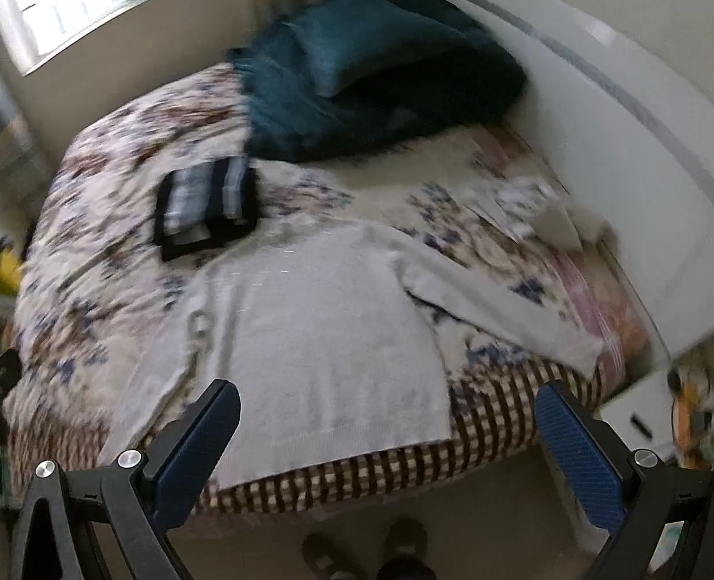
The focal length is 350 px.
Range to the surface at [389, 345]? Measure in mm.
644 mm.
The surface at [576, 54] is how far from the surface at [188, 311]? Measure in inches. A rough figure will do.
42 in.
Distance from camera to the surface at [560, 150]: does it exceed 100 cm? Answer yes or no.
No.
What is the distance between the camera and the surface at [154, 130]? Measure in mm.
1053 mm.
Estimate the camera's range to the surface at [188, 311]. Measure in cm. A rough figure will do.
71 cm.
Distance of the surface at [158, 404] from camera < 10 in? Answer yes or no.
No.
